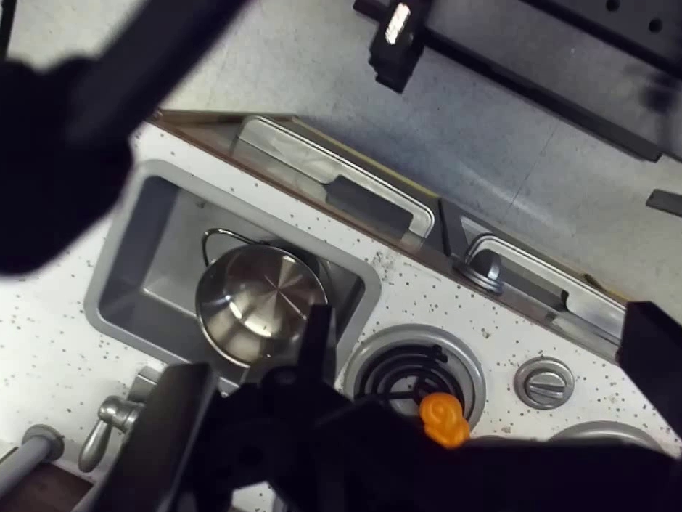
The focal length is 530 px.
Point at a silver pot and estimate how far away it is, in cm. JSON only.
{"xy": [260, 287], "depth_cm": 53.0}
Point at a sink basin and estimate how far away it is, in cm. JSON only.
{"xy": [149, 263], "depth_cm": 56.6}
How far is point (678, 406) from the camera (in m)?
0.132
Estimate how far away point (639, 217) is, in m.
1.015
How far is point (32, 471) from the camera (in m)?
0.559
